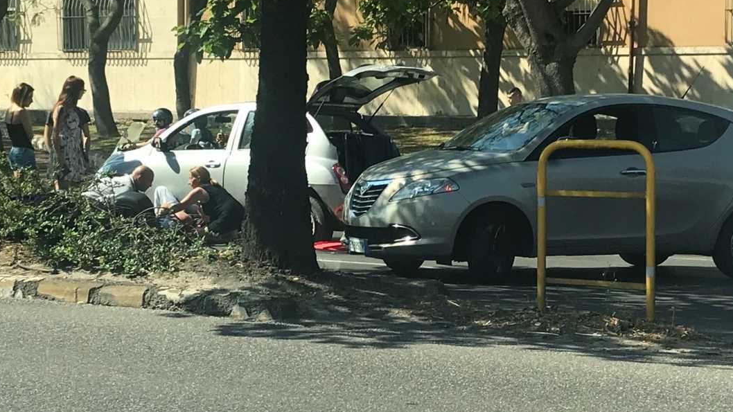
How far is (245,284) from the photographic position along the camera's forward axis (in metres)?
9.41

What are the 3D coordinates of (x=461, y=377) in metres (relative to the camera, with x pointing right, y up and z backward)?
(0.60, -1.07, -7.17)

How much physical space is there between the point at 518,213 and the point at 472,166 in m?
0.61

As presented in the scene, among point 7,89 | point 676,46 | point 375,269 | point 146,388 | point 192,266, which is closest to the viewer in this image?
point 146,388

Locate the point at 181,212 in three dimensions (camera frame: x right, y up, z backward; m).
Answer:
(-1.95, -0.07, -12.11)

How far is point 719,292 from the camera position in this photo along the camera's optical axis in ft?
34.8

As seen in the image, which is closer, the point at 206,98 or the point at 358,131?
the point at 358,131

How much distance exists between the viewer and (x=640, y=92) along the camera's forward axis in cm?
2631

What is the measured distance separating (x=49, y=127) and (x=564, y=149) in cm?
658

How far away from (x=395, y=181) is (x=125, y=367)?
396cm

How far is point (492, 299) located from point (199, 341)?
2.79 metres

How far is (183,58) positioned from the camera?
27.2 metres

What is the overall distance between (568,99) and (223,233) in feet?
12.9

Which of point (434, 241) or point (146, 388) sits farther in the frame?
point (434, 241)

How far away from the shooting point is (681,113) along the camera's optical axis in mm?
11209

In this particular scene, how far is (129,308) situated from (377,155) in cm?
483

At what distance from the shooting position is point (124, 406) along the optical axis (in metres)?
6.37

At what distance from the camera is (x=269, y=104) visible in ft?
31.5

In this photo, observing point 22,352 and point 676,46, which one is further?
point 676,46

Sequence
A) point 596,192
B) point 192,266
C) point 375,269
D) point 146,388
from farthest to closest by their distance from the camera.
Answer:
point 375,269 → point 192,266 → point 596,192 → point 146,388

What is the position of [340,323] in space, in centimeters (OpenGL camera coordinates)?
(-20, -91, -886)

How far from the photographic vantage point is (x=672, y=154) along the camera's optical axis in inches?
432

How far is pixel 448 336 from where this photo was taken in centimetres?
845
